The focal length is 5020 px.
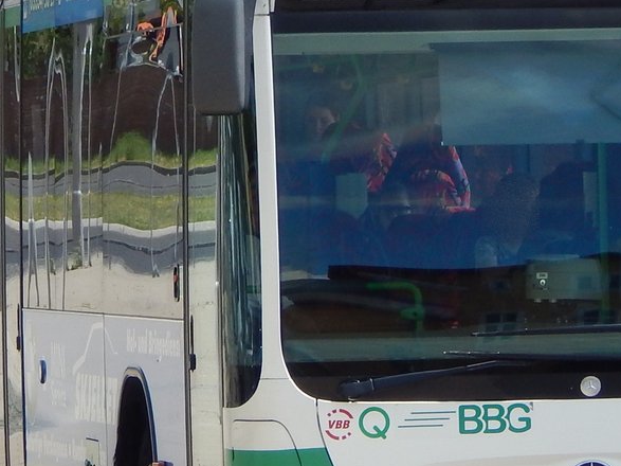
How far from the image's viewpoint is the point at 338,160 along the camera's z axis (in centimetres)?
1528

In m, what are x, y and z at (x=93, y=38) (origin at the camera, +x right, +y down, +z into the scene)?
(-0.80, -0.72, 18.63)

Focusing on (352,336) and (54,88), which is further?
(54,88)

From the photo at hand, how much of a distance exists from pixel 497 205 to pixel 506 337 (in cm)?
40

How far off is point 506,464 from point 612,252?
732 mm

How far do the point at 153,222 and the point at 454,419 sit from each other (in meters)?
2.21

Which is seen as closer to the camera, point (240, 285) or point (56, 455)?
point (240, 285)

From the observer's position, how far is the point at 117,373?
17988 millimetres

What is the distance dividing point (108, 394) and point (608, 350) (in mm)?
3365

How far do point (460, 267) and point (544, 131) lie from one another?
51 centimetres

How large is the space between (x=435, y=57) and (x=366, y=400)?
111 cm

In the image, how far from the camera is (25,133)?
20.5 metres

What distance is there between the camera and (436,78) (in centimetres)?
1536

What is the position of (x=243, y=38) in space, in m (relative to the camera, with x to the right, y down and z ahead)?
(-0.19, -0.57, 14.69)

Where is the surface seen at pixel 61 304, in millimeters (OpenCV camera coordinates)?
(-957, 275, 19370)

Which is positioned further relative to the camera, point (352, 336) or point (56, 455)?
point (56, 455)

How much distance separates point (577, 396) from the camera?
15.3 meters

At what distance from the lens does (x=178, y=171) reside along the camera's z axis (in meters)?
16.5

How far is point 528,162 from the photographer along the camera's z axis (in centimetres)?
1533

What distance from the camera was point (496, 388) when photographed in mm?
15194

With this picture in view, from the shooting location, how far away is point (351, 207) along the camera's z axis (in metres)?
15.3
